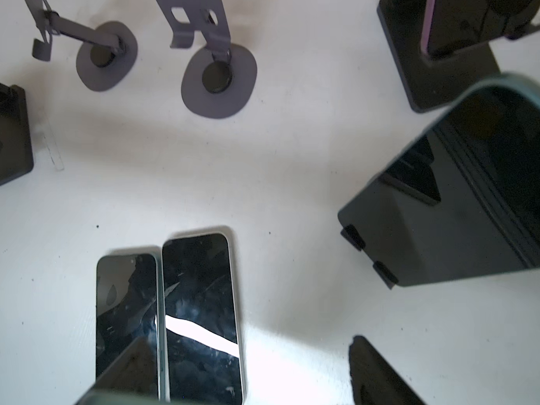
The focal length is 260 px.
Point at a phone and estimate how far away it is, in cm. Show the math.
Location: (477, 8)
Edges: (424, 16), (533, 16)
Apparent span = 533 − 424 = 109 px
Actual span ≈ 7.4 cm
Depth = focal length × actual span / apparent span = 260 × 7.4 / 109 = 17.7 cm
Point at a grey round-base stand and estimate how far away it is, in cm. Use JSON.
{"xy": [221, 105], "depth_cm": 27.7}
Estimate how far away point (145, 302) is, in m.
0.254
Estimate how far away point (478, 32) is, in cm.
17.9
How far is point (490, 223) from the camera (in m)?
0.117
